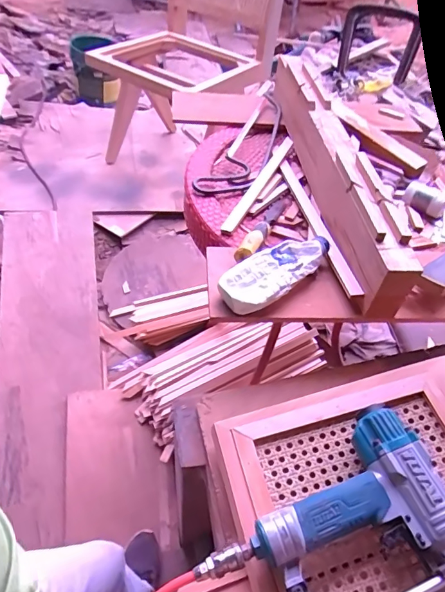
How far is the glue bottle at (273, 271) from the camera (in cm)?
64.7
